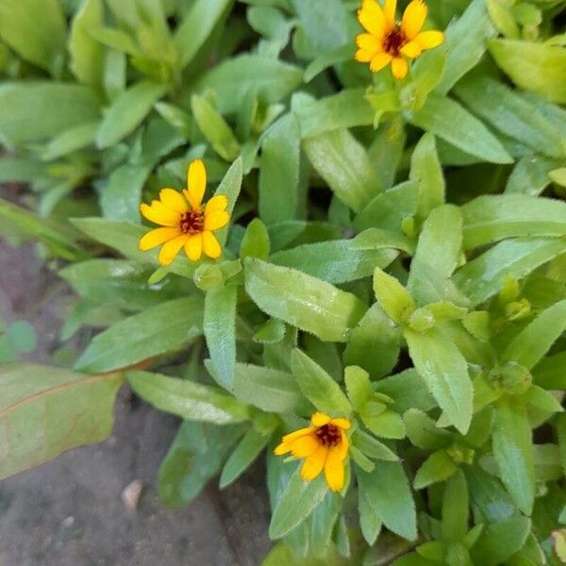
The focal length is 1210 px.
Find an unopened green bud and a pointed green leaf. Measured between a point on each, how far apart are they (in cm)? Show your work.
Unopened green bud: pixel (510, 378), depth ≈ 25.2 cm
Pointed green leaf: pixel (302, 300), depth ≈ 25.5 cm
Gap across the image ≈ 4.6 cm
Depth gap = 25.5 − 25.2 = 0.3 cm
Distance = √(gap across the image² + depth gap²) = √(4.6² + 0.3²) = 4.6 cm
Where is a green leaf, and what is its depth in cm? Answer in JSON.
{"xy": [144, 336], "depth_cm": 27.7}
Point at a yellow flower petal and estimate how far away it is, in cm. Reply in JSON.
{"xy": [196, 183], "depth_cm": 23.7}
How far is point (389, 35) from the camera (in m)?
0.249
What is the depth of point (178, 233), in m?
0.238
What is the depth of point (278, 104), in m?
0.296
